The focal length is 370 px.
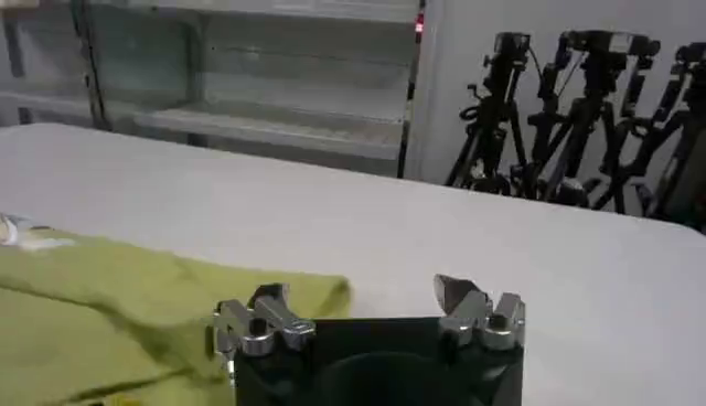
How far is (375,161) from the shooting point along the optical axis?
4.606 ft

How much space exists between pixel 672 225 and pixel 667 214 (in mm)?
644

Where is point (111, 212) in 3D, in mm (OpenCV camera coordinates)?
(-286, 3, 421)

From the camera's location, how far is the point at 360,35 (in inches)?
51.47

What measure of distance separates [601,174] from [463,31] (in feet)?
2.352

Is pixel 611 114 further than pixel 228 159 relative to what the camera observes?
Yes

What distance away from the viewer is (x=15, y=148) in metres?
0.609

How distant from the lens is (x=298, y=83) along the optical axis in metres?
1.421

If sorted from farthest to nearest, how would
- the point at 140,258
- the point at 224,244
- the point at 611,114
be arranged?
the point at 611,114
the point at 224,244
the point at 140,258

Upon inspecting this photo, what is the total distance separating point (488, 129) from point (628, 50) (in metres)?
0.421

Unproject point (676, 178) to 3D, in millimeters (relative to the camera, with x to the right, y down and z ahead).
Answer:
(857, -85, 970)

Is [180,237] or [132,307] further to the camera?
[180,237]

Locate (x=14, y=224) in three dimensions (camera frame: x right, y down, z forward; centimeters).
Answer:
(-33.7, 1.4, 35.6)

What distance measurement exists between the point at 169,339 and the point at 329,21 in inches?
51.96

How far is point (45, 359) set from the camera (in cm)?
22.9

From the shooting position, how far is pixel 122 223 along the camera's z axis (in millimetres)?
398

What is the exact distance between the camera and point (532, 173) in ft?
3.586

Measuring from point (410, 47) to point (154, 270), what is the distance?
3.947 feet

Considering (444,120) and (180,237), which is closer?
(180,237)

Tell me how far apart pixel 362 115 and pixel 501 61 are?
0.555 metres

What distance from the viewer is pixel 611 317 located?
312 millimetres

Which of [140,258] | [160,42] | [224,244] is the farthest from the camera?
[160,42]

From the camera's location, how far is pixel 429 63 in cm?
135.4
